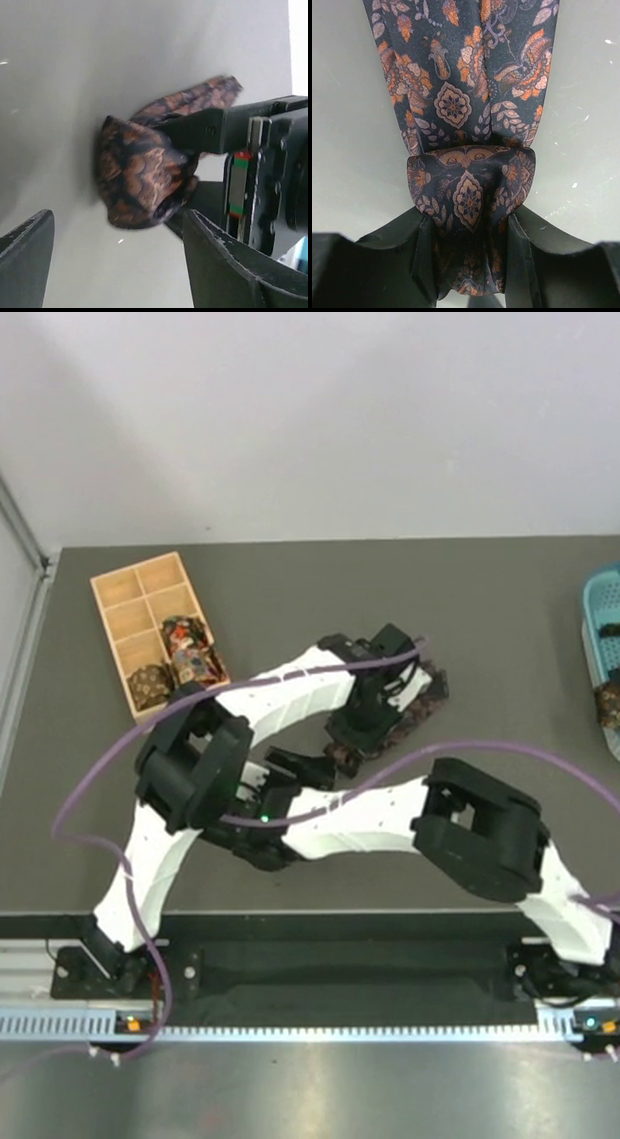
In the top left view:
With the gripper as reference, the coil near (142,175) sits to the right.
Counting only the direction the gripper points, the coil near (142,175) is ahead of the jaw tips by 25 mm.
